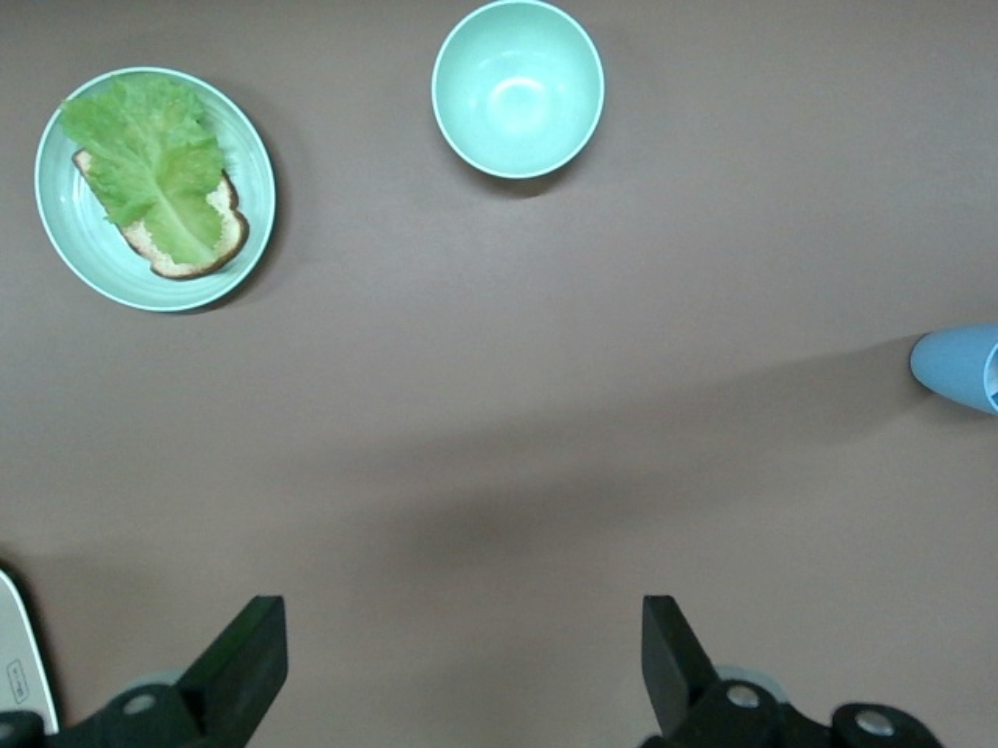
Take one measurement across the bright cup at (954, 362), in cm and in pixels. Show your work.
True size: about 6.4 cm
Edge pixels: (954, 328), (954, 401)
Size in the image = 401 - 328 = 73 px
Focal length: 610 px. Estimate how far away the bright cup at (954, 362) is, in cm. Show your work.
Distance from the camera = focal length * true size / size in the image = 610 * 6.4 / 73 = 53.5 cm
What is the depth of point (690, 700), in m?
0.11
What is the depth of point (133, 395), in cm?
55.4
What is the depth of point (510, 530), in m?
0.58
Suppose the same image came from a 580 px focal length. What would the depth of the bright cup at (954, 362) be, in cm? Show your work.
Distance from the camera = focal length * true size / size in the image = 580 * 6.4 / 73 = 50.8 cm
